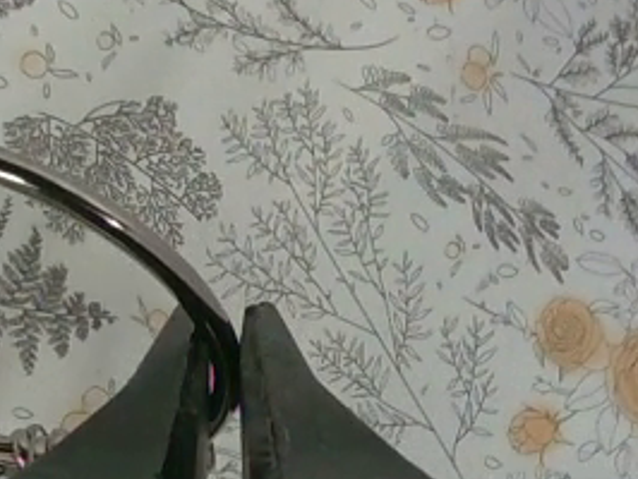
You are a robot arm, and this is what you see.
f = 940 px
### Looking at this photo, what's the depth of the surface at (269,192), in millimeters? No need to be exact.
around 331 millimetres

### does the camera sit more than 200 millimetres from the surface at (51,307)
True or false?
true

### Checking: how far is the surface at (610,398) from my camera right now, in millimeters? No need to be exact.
around 372 millimetres

